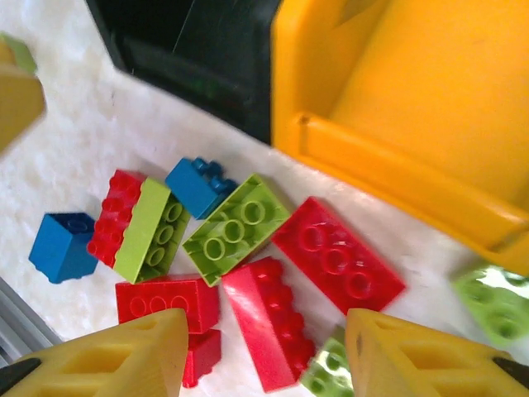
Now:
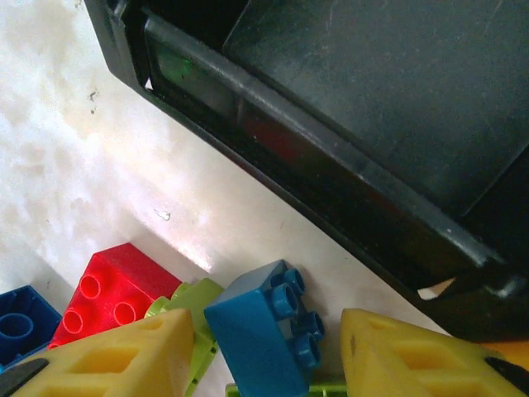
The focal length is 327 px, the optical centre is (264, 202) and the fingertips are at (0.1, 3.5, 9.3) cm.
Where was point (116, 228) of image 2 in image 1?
[128, 164]
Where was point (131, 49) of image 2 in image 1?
[121, 55]
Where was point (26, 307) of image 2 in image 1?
[83, 220]
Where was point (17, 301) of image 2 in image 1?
[78, 217]
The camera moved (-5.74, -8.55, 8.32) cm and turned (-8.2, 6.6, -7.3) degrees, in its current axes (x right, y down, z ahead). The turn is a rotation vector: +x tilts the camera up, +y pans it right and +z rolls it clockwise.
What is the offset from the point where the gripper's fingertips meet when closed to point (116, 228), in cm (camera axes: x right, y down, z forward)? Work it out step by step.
Match in image 1: (128, 164)
Lens distortion: small
Corrected for the turn = (128, 164) rotated by (8.2, -6.6, 7.3) degrees = (86, 90)
Parallax in y = 90 - 228 = -138 px
Pixels from centre = 90 - 202 = -112 px
Depth = (focal length × move down - pixels from centre × move ahead) / parallax = (327 × (-8.55) - (-112) × 8.32) / (-138) = (-2795.85 - (-931.84)) / (-138) = -1864.01 / (-138) = 13.5 cm
Right of the camera = (x - centre x) × depth / focal length = (116 - 264) × 13.5 / 327 = -6.1 cm
Down from the camera = (y - centre y) × depth / focal length = (228 - 202) × 13.5 / 327 = 1.1 cm
From the fingertips = (right, down, depth) - fingertips = (-6.1, 1.1, 13.5) - (0.1, 3.5, 9.3) = (-6.2, -2.4, 4.2) cm
Between the fingers? no
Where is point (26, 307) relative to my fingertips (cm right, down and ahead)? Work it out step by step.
Match in image 1: (83, 220)
Lens distortion: small
Corrected for the turn = (83, 220) rotated by (8.2, -6.6, 7.3) degrees = (31, 145)
Parallax in y = 145 - 307 = -162 px
Pixels from centre = 145 - 202 = -57 px
Depth = (focal length × move down - pixels from centre × move ahead) / parallax = (327 × (-8.55) - (-57) × 8.32) / (-162) = (-2795.85 - (-474.24)) / (-162) = -2321.61 / (-162) = 14.3 cm
Right of the camera ≈ -10.6 cm
Down from the camera ≈ 4.7 cm
From the fingertips = (right, down, depth) - fingertips = (-10.6, 4.7, 14.3) - (0.1, 3.5, 9.3) = (-10.7, 1.2, 5.0) cm
Between the fingers? no
